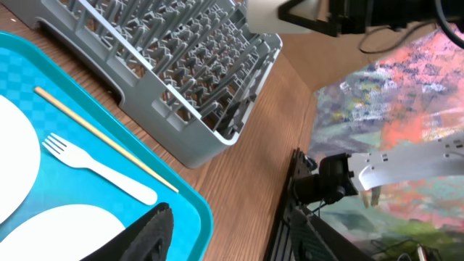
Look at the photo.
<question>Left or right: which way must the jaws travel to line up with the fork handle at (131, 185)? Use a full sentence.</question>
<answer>The fork handle at (131, 185) is positioned to the gripper's left.</answer>
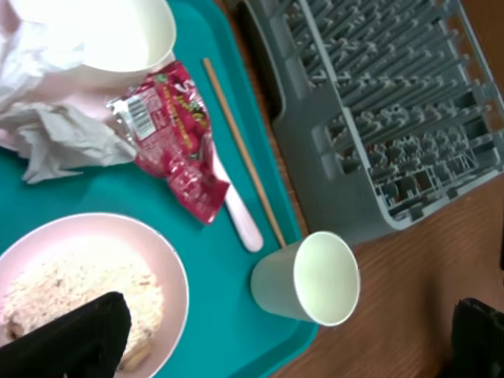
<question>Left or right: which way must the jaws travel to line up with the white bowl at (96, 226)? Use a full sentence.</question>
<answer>The white bowl at (96, 226) is positioned to the gripper's left.</answer>
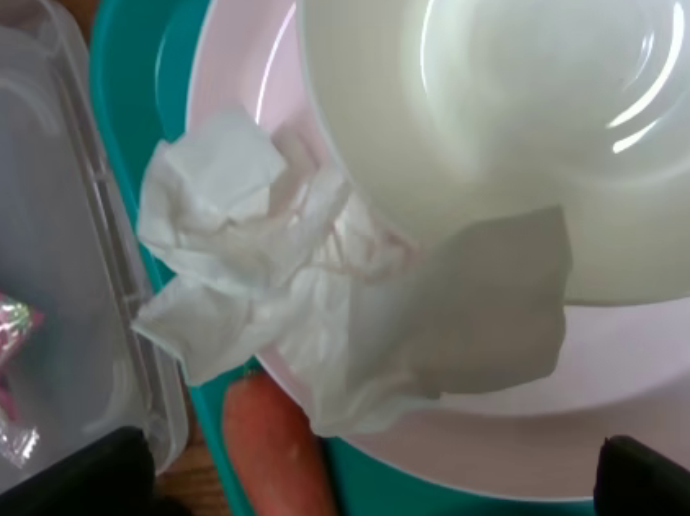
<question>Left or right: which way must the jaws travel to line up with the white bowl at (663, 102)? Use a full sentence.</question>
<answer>The white bowl at (663, 102) is positioned to the gripper's right.</answer>
